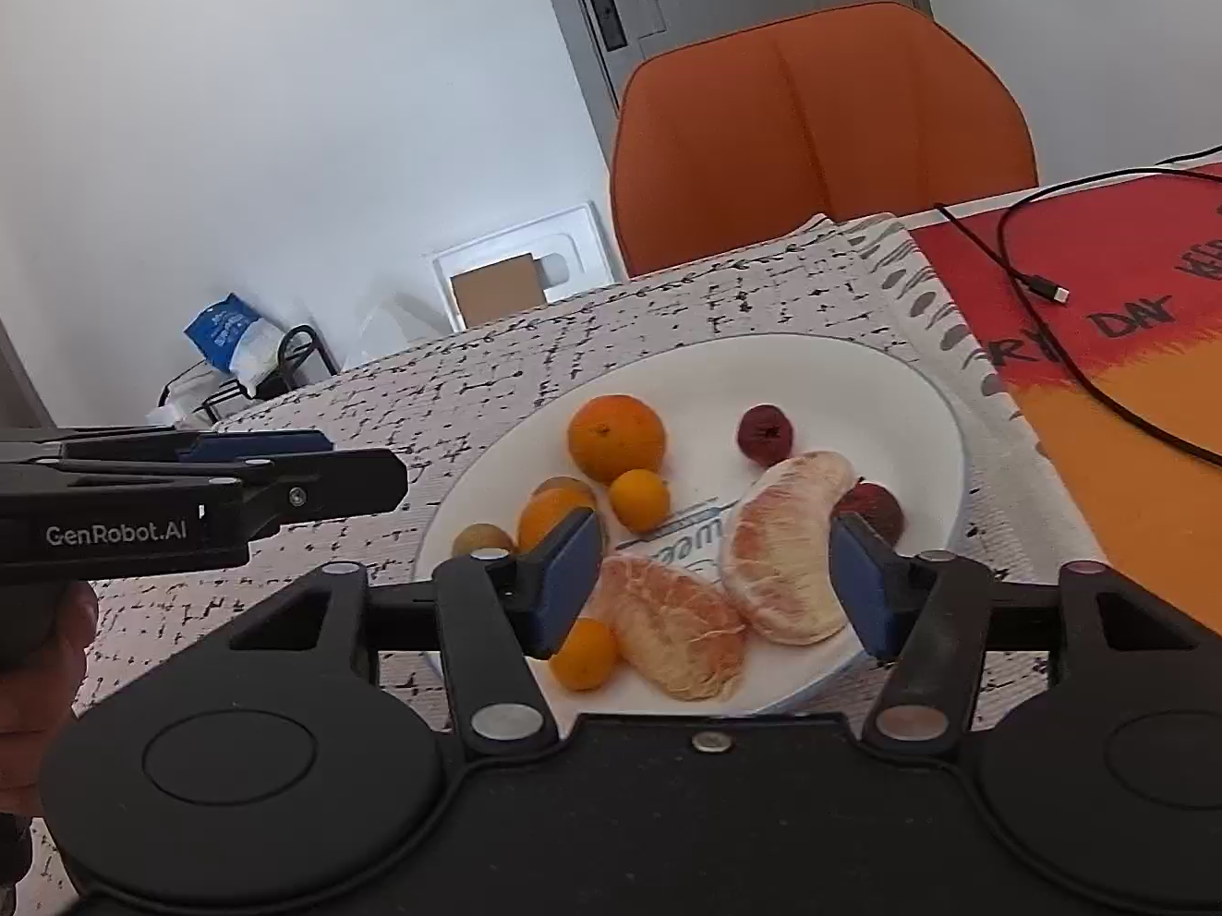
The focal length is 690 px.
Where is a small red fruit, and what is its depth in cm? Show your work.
Position in the image: (766, 434)
Endpoints: (746, 455), (785, 416)
Size in the image = sqrt((785 - 746)^2 + (455 - 416)^2) = 55 px
Real size ≈ 2.3 cm
Distance = focal length * real size / size in the image = 690 * 2.3 / 55 = 28.9 cm
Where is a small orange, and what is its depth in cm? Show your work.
Position in the image: (617, 434)
Endpoints: (569, 450), (661, 423)
Size in the image = sqrt((661 - 569)^2 + (450 - 423)^2) = 96 px
Real size ≈ 4.1 cm
Distance = focal length * real size / size in the image = 690 * 4.1 / 96 = 29.5 cm
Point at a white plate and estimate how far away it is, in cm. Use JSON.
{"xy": [853, 401], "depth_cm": 27.5}
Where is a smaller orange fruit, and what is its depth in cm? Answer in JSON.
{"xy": [586, 659], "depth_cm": 20.1}
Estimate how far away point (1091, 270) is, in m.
0.367
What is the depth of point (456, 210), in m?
1.715
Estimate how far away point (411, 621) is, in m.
0.083
